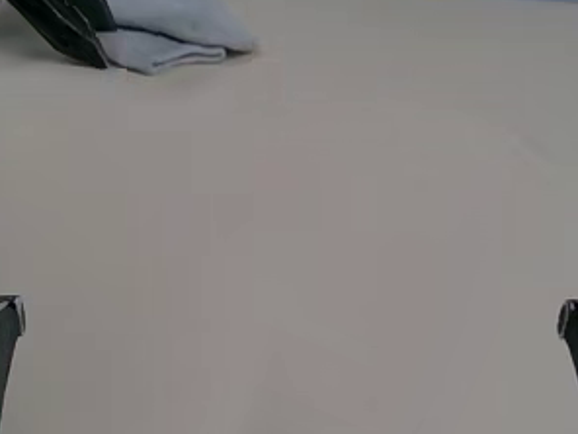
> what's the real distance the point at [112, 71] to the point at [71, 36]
~1.7 inches
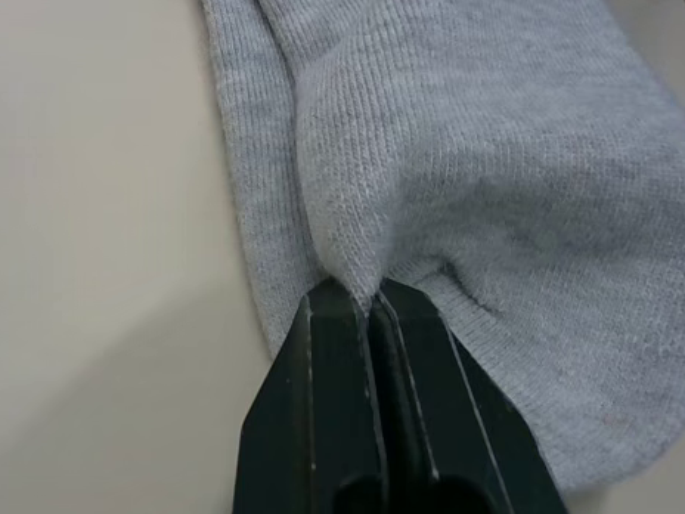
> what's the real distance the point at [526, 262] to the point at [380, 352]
~1.8 inches
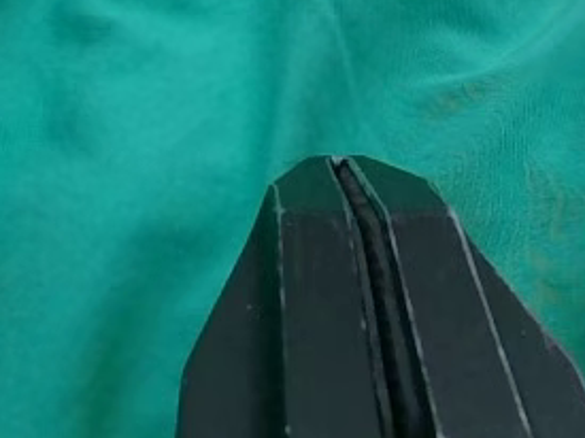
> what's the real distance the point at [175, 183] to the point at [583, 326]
~2.0 inches
